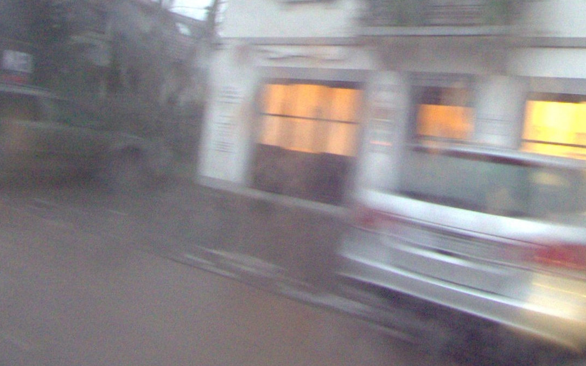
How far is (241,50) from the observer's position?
1128cm

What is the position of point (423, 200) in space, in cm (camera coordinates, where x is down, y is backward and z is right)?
(12, -361, 90)

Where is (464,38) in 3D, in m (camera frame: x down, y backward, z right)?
(-2.12, -7.77, 2.60)

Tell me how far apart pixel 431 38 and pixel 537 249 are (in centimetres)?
570

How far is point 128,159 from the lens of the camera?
1107cm

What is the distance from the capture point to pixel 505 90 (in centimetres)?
799

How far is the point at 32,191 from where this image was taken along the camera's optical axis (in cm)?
948

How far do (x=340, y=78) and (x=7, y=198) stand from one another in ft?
18.3

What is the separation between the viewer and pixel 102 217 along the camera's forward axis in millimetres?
7788

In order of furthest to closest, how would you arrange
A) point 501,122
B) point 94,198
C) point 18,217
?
1. point 94,198
2. point 501,122
3. point 18,217

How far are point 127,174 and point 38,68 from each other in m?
9.54

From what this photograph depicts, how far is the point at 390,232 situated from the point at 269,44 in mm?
8077

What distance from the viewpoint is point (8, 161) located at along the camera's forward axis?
9448mm

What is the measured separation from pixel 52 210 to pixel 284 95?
500 centimetres

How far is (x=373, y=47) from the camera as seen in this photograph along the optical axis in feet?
29.3

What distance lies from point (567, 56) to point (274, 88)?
6.19 metres

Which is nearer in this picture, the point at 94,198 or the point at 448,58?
the point at 448,58

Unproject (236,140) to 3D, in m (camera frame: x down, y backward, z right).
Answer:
(-0.89, -11.82, -1.16)

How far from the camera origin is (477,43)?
799cm

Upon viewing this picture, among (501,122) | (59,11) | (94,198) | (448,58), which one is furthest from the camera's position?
(59,11)

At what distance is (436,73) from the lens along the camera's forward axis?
28.8 ft

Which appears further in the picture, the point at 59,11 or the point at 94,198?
the point at 59,11

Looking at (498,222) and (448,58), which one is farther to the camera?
(448,58)
